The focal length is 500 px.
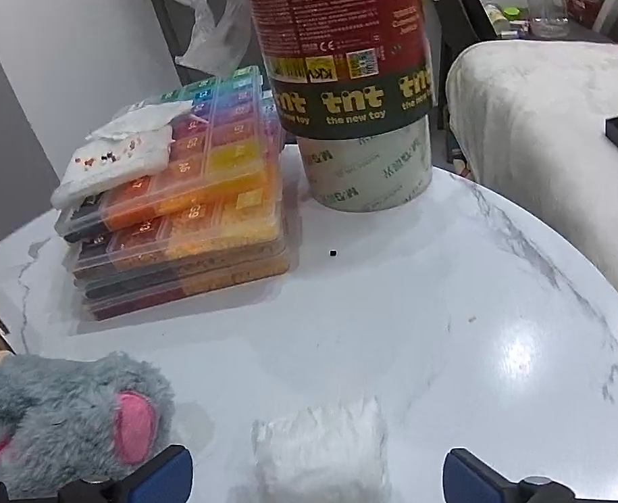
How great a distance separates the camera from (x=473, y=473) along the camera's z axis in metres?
0.105

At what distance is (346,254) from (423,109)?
9.6 centimetres

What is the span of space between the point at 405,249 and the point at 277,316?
79 mm

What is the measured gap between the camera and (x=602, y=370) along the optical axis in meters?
0.188

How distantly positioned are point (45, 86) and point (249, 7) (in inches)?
36.41

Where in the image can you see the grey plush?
(59,414)

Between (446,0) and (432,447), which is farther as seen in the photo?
(446,0)

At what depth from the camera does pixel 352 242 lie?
0.288 metres

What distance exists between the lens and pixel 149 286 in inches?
10.76

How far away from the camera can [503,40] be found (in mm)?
1254

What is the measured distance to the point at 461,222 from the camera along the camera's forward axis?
283 mm

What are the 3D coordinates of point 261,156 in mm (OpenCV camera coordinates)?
(-25, -51, 266)

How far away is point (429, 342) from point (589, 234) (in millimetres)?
523

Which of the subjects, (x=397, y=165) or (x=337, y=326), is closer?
(x=337, y=326)

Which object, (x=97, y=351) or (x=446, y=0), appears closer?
(x=97, y=351)

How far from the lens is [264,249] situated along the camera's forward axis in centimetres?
26.6

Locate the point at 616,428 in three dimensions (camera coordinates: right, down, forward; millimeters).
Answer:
(125, 67, 166)

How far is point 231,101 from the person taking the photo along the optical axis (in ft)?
1.113
